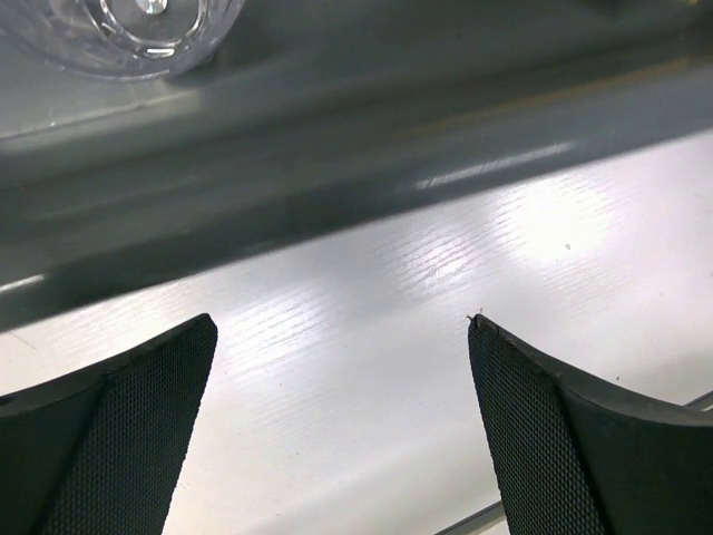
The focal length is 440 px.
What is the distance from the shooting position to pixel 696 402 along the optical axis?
0.37 metres

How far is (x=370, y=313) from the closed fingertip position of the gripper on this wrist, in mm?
121

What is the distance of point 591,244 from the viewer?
0.29 meters

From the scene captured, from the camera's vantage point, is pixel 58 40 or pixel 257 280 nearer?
pixel 58 40

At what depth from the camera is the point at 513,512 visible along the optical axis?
105mm

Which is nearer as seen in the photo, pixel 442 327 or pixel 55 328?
pixel 55 328

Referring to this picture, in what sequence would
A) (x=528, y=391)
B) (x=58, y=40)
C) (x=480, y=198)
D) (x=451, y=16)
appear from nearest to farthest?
1. (x=528, y=391)
2. (x=58, y=40)
3. (x=451, y=16)
4. (x=480, y=198)

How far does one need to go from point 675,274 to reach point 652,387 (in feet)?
0.32

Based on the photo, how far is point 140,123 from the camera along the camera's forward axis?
207 millimetres

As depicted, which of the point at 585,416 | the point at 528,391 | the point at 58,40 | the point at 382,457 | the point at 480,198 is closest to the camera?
the point at 585,416

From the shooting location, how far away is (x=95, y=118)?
0.664 ft

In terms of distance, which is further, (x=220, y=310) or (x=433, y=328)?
(x=433, y=328)

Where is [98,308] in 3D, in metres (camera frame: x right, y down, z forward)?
(-0.136, 0.019, 0.229)

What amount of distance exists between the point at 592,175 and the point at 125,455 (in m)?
0.29

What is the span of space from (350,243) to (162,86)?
12.3cm

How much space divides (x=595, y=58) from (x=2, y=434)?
29.9 cm

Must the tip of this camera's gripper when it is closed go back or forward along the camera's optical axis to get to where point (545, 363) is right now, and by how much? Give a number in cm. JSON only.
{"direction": "back", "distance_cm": 5.1}

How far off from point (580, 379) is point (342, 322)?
0.18 metres

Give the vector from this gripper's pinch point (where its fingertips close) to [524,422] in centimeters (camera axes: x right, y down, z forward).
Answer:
(4.4, 1.7, -5.2)

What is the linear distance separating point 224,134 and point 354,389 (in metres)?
0.17

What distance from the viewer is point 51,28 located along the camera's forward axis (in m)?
0.19

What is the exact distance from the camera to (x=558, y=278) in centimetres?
29.6

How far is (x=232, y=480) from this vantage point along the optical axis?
0.28 metres

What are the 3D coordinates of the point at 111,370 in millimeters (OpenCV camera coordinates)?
(-53, 21, 94)

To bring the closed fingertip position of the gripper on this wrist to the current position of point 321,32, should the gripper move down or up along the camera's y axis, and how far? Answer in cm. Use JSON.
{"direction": "up", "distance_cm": 13.5}

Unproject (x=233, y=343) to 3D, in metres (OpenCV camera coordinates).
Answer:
(-0.071, 0.042, 0.254)

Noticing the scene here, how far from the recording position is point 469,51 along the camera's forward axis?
234 millimetres
